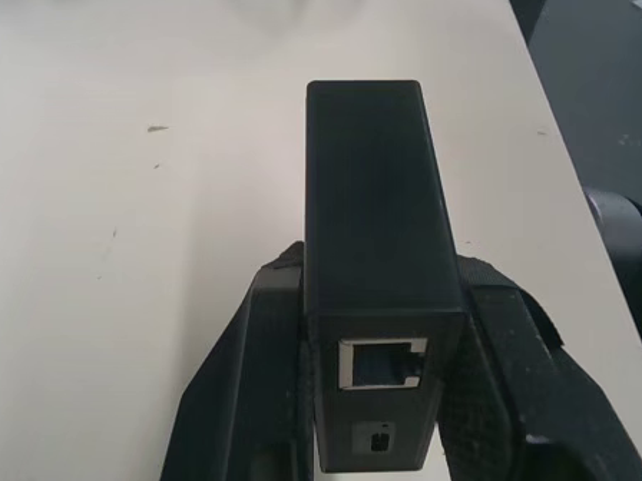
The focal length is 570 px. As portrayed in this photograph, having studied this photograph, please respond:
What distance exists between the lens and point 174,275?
16.3 cm

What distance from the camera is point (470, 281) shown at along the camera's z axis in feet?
0.259

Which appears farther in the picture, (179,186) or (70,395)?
(179,186)

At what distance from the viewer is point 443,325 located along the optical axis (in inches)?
2.70

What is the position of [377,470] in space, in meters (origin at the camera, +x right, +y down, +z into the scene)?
(0.009, 0.038, 0.095)

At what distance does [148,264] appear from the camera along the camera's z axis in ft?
0.535

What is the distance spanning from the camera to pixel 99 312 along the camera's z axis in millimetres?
151

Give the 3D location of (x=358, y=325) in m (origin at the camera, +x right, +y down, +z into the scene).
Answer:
(0.005, 0.010, 0.068)

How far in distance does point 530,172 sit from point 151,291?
152 millimetres

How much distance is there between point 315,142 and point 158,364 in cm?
8.9

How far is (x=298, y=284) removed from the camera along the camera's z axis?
0.261 feet

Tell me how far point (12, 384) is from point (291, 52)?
0.164 meters

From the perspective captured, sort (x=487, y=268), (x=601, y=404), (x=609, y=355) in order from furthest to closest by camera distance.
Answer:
(x=609, y=355)
(x=487, y=268)
(x=601, y=404)

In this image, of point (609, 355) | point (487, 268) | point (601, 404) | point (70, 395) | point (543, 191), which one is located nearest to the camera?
point (601, 404)

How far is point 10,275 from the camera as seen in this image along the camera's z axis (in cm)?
15.2

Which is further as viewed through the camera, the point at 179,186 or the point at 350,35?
the point at 350,35

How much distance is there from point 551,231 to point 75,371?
6.44 inches

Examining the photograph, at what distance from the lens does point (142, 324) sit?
6.01 inches

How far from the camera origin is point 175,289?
161 mm

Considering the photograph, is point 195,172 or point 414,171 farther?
point 195,172

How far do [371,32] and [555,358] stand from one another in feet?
0.725

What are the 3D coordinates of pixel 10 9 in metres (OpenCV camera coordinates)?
(-0.119, -0.089, 0.212)
